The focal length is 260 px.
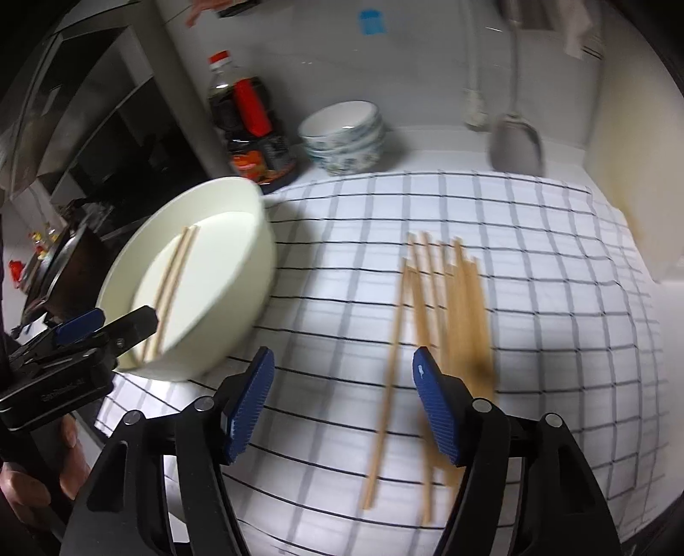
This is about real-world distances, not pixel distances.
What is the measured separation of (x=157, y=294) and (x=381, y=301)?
0.999 ft

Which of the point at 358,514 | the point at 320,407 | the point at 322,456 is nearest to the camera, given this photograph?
the point at 358,514

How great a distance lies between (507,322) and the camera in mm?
210

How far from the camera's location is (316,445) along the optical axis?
190mm

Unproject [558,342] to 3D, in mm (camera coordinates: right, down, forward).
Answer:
(203, 48, 184)

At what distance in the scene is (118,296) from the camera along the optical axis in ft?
0.96

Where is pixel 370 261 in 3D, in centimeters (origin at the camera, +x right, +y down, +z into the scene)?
(2.9, -3.2, 28.3)

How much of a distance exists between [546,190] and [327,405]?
0.38m

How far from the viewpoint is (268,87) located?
339mm

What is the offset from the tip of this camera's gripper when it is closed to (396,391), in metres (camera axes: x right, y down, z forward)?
(0.042, 0.045, 0.074)

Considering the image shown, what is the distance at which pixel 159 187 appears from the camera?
0.45 metres

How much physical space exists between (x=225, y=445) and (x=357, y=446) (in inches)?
5.91

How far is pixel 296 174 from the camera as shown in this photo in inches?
16.45

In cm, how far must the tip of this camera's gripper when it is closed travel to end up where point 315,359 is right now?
11.2

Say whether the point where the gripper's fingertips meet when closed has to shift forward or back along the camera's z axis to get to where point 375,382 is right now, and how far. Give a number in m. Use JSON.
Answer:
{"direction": "forward", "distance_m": 0.083}

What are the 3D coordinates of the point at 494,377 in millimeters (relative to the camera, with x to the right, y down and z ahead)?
(127, 72, 187)

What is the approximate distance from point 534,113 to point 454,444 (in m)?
0.50

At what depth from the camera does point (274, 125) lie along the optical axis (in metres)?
0.34

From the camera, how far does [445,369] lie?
0.20 metres

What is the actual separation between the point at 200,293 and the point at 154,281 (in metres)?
0.12

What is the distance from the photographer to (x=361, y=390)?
0.691 feet

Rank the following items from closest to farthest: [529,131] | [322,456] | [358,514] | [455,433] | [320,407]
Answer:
[455,433] → [358,514] → [322,456] → [320,407] → [529,131]

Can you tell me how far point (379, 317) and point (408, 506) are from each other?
17.2 cm

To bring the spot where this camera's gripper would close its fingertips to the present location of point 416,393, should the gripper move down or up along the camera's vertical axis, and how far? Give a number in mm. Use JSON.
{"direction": "down", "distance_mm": 46}

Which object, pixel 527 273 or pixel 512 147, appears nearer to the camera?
pixel 527 273

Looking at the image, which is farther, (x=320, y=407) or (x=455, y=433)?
(x=320, y=407)
